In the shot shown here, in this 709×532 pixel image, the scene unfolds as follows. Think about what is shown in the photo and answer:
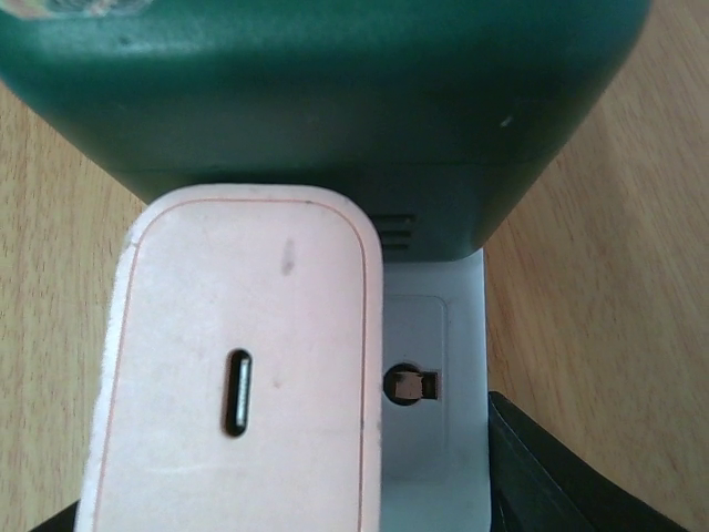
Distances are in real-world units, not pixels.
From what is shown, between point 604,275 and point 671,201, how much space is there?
33 mm

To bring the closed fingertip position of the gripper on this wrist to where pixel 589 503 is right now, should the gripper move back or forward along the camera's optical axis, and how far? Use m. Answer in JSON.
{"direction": "back", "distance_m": 0.043}

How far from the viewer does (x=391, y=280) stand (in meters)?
0.088

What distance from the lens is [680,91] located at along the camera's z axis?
0.138 meters

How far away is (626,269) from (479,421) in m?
0.073

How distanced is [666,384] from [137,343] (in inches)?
4.94

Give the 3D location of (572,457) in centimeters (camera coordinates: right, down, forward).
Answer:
(3.2, 2.8, 6.3)

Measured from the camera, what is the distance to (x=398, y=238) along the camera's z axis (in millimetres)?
72

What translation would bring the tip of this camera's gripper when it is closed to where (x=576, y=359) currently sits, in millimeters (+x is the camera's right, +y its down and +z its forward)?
(59, -8, 19)

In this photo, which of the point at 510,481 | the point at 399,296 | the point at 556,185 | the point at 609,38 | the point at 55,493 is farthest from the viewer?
the point at 556,185

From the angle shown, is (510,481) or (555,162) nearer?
(510,481)

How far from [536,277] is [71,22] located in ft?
0.385

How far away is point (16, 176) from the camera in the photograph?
140 millimetres

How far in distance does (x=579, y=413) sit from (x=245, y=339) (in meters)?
0.101

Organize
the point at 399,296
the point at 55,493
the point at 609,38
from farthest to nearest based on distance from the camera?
the point at 55,493, the point at 399,296, the point at 609,38

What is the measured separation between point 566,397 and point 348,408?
9.3 centimetres

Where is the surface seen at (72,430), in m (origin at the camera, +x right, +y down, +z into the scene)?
(-0.074, 0.044, 0.114)

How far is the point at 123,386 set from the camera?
41mm

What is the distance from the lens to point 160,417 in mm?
40

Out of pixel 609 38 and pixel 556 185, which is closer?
pixel 609 38

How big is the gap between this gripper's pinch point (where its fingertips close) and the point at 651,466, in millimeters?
75

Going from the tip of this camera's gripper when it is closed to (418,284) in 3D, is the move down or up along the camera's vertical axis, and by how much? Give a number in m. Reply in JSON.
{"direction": "up", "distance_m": 0.030}

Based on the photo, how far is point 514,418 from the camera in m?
0.076

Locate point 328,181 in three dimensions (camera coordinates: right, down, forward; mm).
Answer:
(-3, -9, 50)

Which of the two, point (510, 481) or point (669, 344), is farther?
point (669, 344)

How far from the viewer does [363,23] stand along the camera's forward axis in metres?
0.032

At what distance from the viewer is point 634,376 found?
4.41 inches
